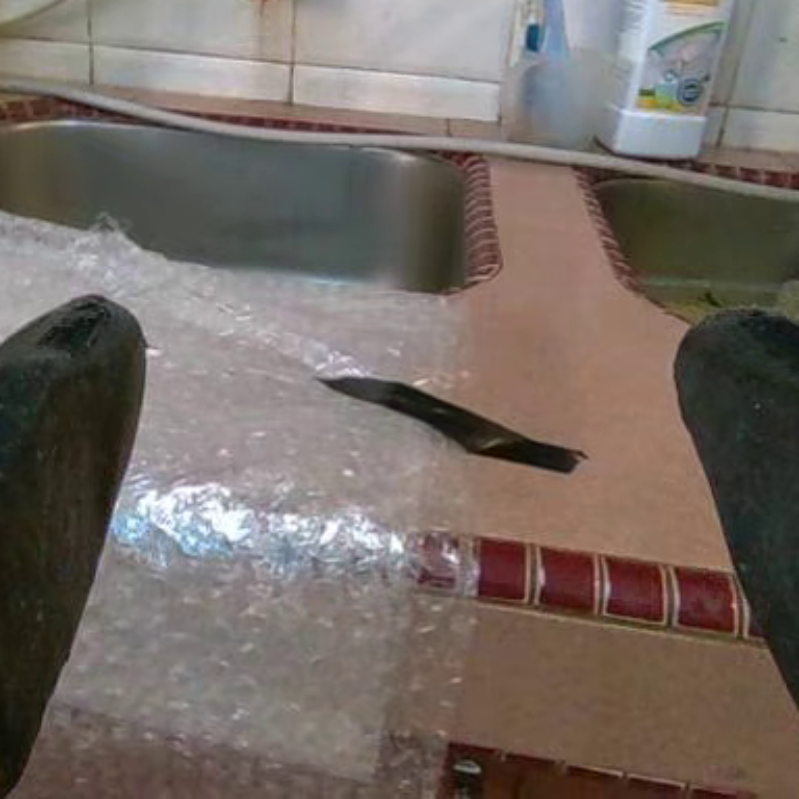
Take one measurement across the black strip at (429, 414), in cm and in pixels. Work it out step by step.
Physical size ≈ 8.9 cm
Opposite edges: (333, 376), (573, 471)
Apparent size = sqrt((573 - 333)^2 + (471 - 376)^2) = 258 px
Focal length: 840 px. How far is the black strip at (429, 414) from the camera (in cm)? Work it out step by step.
Distance = focal length * physical size / apparent size = 840 * 8.9 / 258 = 29.0 cm
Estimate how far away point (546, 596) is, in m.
0.242
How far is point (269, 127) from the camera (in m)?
0.691
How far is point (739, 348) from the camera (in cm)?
9.1
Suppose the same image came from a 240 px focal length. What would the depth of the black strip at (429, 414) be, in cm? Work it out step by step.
Distance = focal length * physical size / apparent size = 240 * 8.9 / 258 = 8.3 cm
